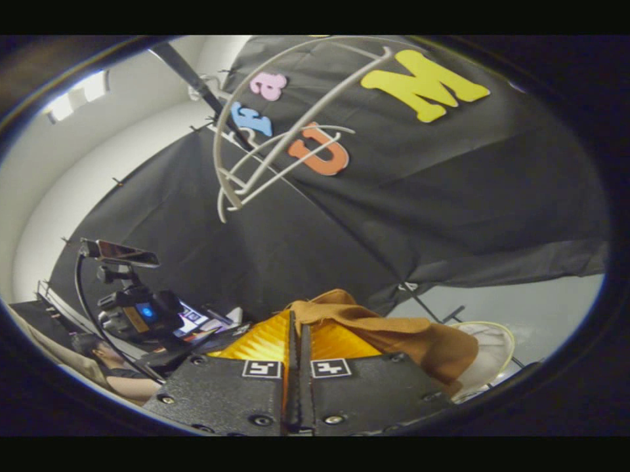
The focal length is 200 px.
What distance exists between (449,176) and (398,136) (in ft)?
0.88

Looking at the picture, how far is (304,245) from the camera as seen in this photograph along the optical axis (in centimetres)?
110.1

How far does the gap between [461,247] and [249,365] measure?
3.545 ft

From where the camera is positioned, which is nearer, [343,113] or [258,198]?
[343,113]

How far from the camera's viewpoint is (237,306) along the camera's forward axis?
1275mm

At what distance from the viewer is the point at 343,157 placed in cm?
74.3

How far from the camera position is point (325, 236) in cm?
102.6

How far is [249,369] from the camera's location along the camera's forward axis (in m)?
0.06

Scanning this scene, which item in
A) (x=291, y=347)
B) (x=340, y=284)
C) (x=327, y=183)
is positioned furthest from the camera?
(x=340, y=284)

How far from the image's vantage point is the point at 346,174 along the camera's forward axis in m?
0.79

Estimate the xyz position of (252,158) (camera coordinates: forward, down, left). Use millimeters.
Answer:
(866, -439, 289)

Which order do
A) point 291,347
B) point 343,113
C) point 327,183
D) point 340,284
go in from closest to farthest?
point 291,347 < point 343,113 < point 327,183 < point 340,284

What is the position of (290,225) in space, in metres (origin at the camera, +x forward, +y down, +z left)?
(1.037, -0.065, 0.127)

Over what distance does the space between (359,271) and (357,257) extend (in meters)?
0.13

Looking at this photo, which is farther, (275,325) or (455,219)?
(455,219)

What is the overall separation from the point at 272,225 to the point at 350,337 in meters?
1.01

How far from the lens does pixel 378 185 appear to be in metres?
0.78

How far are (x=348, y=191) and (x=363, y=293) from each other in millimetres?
808

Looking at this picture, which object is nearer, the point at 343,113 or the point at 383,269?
the point at 343,113

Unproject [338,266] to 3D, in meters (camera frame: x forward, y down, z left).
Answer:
(1.143, 0.199, -0.137)

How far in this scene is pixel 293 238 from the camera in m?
1.09

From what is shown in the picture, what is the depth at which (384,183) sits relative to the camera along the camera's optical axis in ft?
2.50

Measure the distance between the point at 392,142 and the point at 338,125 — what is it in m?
0.21
